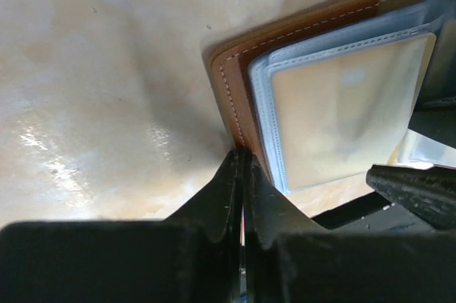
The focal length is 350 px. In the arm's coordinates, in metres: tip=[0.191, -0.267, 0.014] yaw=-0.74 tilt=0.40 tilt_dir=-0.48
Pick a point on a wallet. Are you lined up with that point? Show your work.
Wallet: pixel (321, 78)
Where the gripper would land: (238, 157)
Offset right in the picture ≈ 0.025 m
Offset up in the picture ≈ 0.045 m
Picture right, in the arm's axes = (cos(yaw), sin(yaw)) = (cos(-0.74), sin(-0.74)) = (0.738, -0.674)
Picture up, in the arm's axes = (-sin(yaw), cos(yaw)) = (0.674, 0.738)
Move = offset right · picture right + offset up · picture up = 0.025 · (0.738, -0.674) + 0.045 · (0.674, 0.738) = (0.049, 0.016) m
Target = tip + move = (0.191, -0.267) + (0.049, 0.016) = (0.240, -0.251) m
Distance to move = √(0.049² + 0.016²) = 0.052 m
Lined up (within 0.02 m)? 0.052 ≥ 0.02, so no
